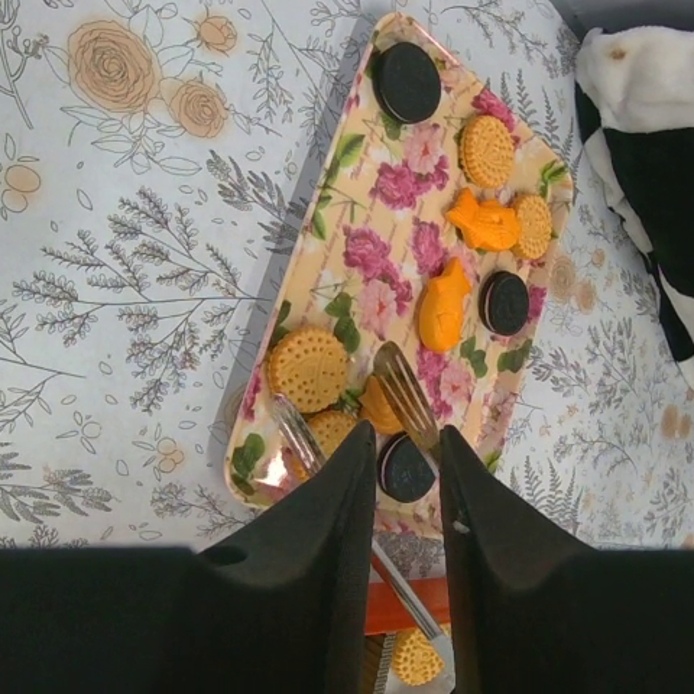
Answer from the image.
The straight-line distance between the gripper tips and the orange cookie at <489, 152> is 32.0 cm.
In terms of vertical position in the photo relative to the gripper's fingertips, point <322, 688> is further down.
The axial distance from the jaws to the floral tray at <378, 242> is 21.5 cm.
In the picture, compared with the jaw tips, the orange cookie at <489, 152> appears higher.
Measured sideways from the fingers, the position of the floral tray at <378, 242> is 2.3 cm to the left.
